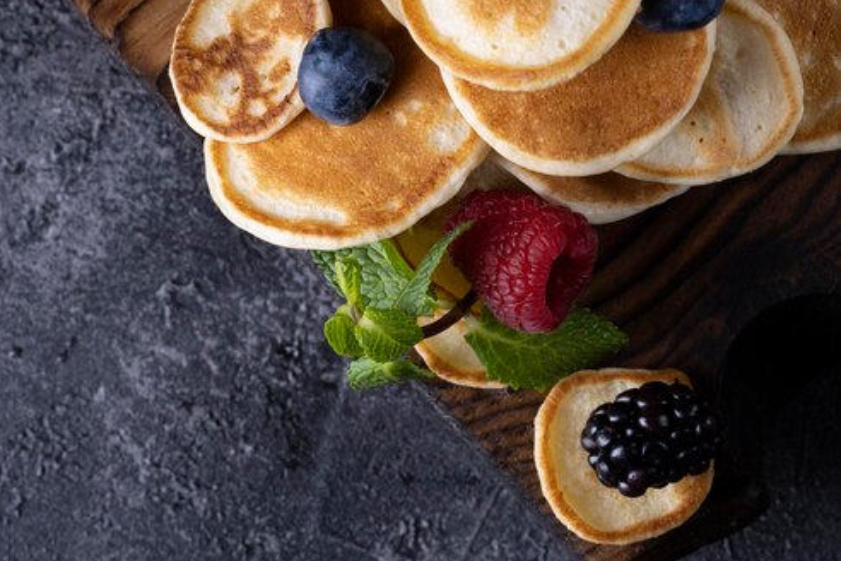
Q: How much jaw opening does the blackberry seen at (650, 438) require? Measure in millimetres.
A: 17 mm
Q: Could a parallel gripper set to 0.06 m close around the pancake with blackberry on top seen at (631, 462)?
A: yes
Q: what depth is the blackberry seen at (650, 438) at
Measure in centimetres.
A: 37.1 cm
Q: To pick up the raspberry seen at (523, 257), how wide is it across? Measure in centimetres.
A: 2.0 cm
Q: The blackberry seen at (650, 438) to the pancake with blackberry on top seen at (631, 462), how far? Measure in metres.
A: 0.005 m
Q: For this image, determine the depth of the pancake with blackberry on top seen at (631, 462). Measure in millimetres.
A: 371 mm
